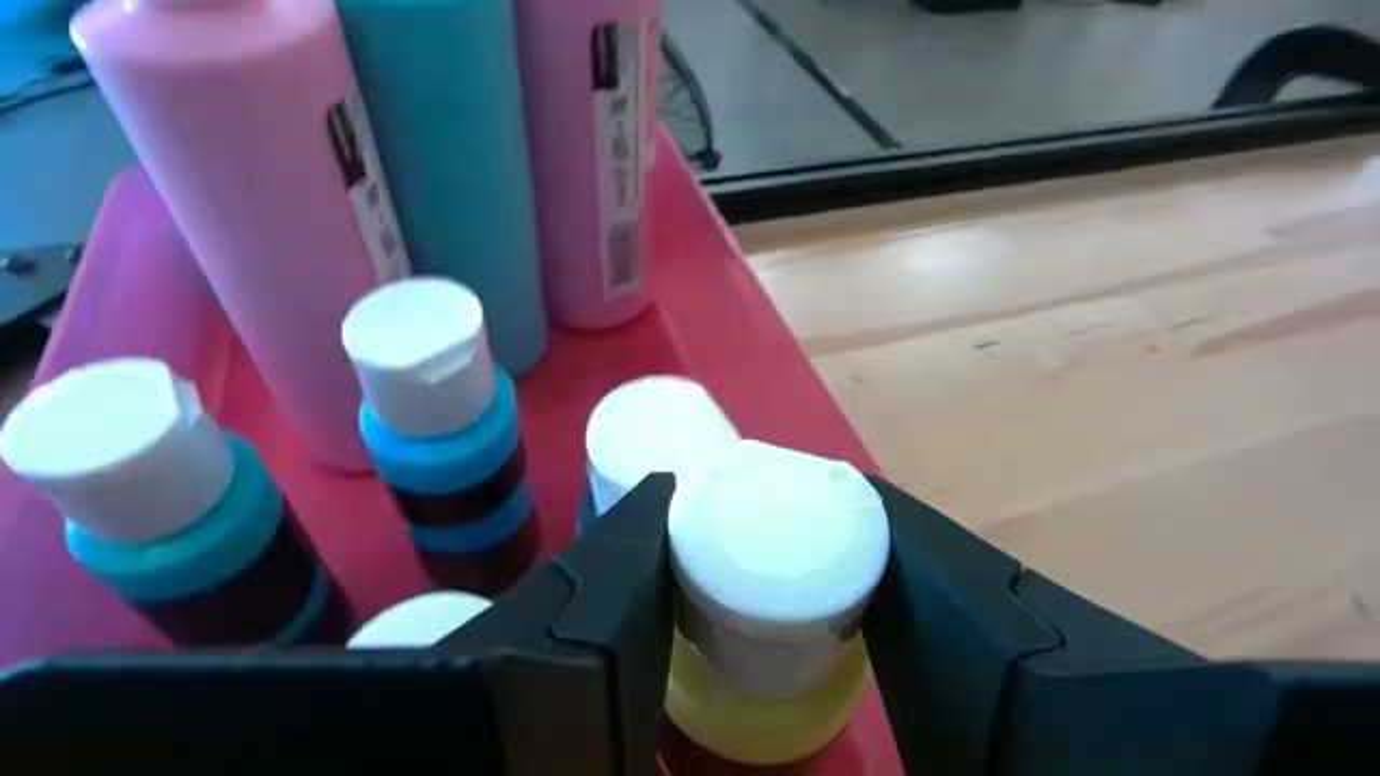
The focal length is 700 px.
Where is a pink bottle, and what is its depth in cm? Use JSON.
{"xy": [223, 72], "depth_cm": 13.8}
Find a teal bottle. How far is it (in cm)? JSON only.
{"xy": [434, 46], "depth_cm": 17.0}
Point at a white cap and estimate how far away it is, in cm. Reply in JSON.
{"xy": [113, 440], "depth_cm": 11.5}
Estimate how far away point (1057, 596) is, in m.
0.07
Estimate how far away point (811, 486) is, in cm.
8.9
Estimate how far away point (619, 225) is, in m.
0.25
